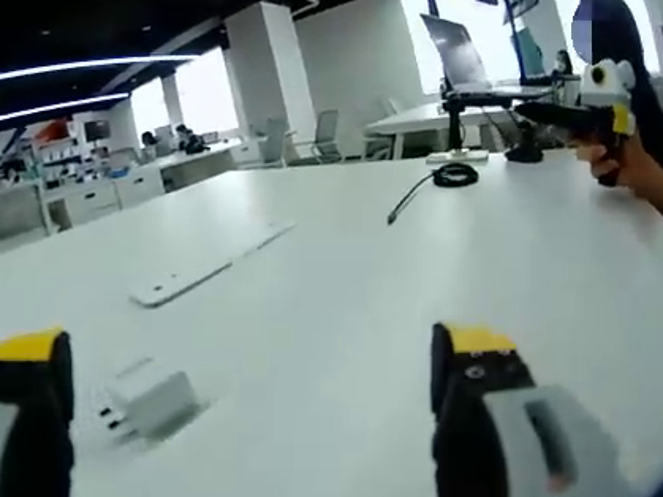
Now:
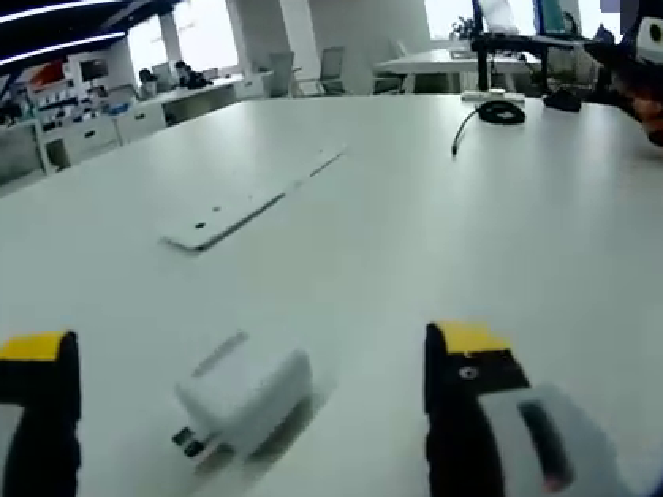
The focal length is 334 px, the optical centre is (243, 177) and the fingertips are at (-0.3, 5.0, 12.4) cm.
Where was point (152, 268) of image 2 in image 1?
[116, 318]
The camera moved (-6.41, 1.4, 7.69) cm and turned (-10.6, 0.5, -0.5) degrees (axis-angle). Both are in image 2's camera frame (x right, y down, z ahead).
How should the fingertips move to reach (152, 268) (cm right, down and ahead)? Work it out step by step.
In image 1: (116, 318)
Lens distortion: too large to triangulate
Estimated depth ≈ 26.4 cm
Right of the camera ≈ -7.6 cm
Down from the camera ≈ 7.6 cm
From the fingertips = (right, down, depth) - fingertips = (-7.6, 7.6, 26.4) - (-0.3, 5.0, 12.4) = (-7.3, 2.6, 14.0) cm
Between the fingers? no
